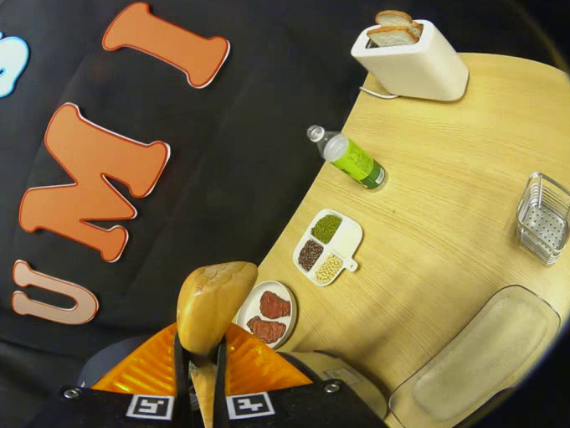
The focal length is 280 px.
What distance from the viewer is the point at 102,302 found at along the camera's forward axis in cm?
63.7

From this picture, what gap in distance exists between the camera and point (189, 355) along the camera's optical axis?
0.342 ft

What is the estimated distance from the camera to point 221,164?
0.638 m

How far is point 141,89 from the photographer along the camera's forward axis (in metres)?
0.474

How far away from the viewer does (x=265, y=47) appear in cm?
56.4

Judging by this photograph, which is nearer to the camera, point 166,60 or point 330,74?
point 166,60

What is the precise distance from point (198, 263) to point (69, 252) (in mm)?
371

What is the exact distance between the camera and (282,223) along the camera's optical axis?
2.620ft

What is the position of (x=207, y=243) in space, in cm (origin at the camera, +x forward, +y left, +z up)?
(71.1, 20.9, -9.3)

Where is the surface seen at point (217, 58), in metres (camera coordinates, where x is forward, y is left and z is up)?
(0.524, 0.131, 0.422)

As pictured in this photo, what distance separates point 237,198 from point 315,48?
0.541m

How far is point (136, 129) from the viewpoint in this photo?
1.654ft

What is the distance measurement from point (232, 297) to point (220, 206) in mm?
598

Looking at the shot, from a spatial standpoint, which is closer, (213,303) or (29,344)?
(213,303)

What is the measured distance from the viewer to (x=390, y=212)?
0.526 m

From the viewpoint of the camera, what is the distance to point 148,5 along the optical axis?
38.3 cm

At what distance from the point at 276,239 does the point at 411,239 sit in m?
0.441

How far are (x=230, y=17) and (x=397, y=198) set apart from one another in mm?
614

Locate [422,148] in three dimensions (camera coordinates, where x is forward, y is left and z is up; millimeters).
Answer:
(500, -305, 144)

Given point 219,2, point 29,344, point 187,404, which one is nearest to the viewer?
point 187,404

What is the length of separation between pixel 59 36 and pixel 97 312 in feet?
3.045

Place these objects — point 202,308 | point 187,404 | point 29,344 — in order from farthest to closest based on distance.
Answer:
point 29,344, point 202,308, point 187,404

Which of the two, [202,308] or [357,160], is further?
[357,160]
